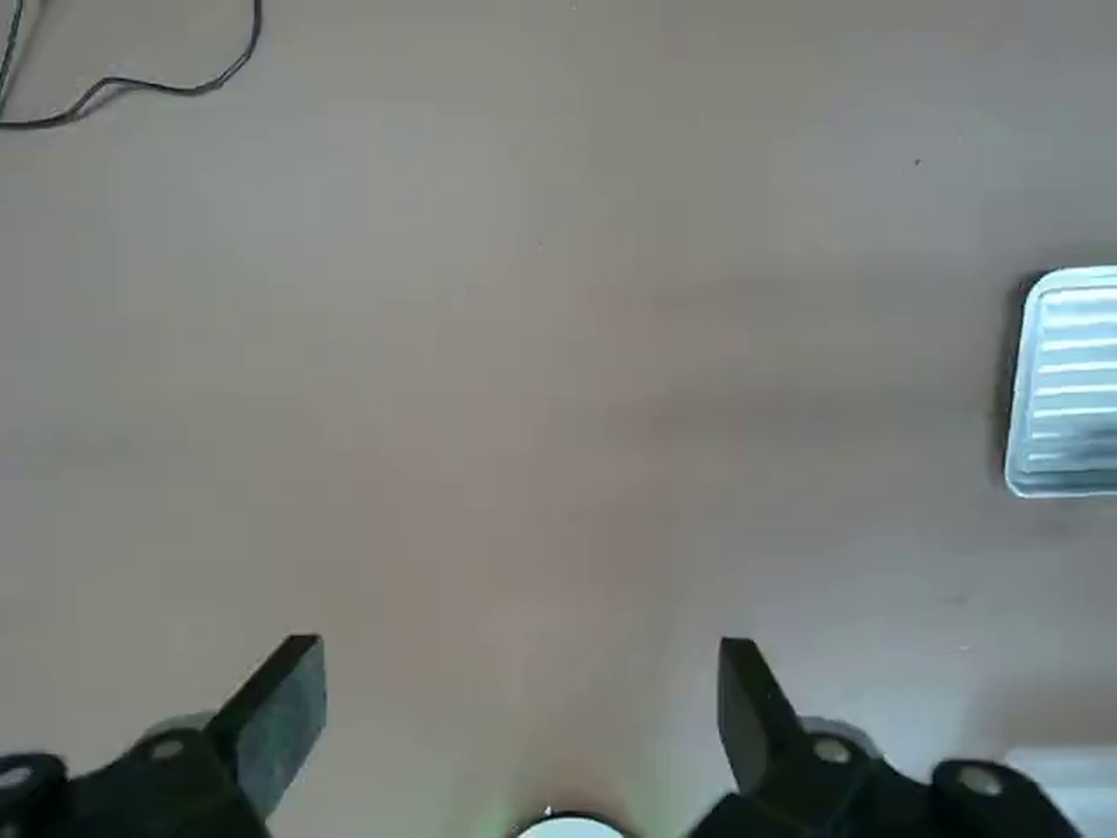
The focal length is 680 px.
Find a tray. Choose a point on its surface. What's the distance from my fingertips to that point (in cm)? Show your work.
Where the fingertips would meet: pixel (525, 648), depth ≈ 15.6 cm
Tray: pixel (1069, 405), depth ≈ 58.3 cm
Forward = object depth − fingertip depth = 58.3 − 15.6 = 42.7 cm
Right of the fingertips ≈ 44.9 cm
Down from the fingertips ≈ -7.0 cm
Straight-line distance = √(forward² + right² + down²) = √(42.7² + 44.9² + (-7.0)²) = 62.4 cm
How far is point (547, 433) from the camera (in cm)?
59.9
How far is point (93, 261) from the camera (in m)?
0.56
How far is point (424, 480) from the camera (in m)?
0.61
